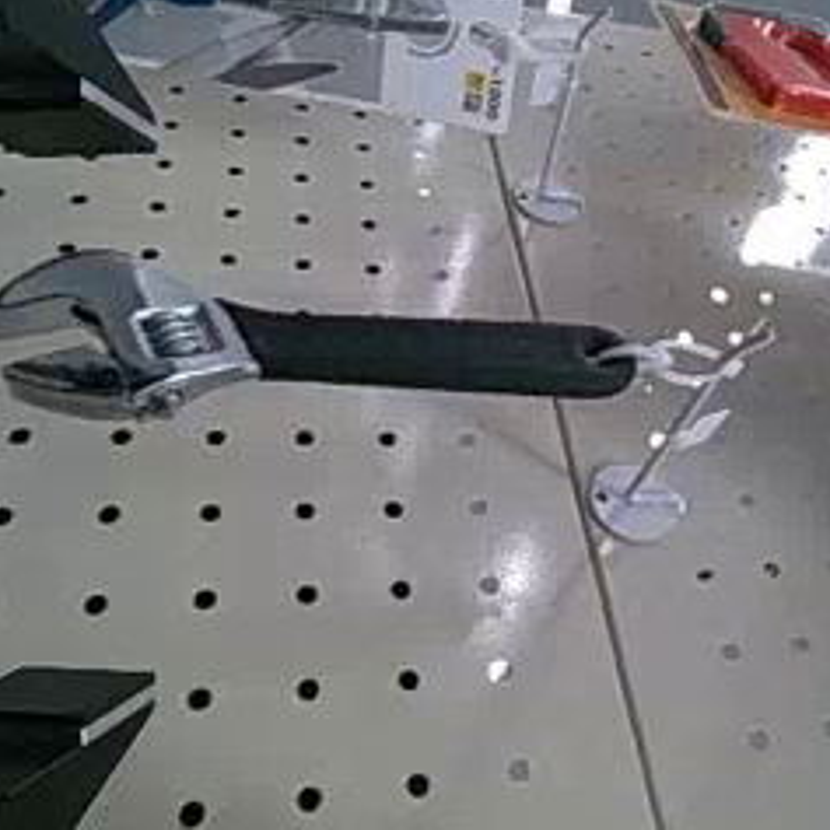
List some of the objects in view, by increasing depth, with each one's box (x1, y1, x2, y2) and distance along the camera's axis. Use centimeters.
metal pegboard hook: [588, 315, 777, 543], 28.0 cm
metal pegboard hook: [515, 7, 613, 228], 37.9 cm

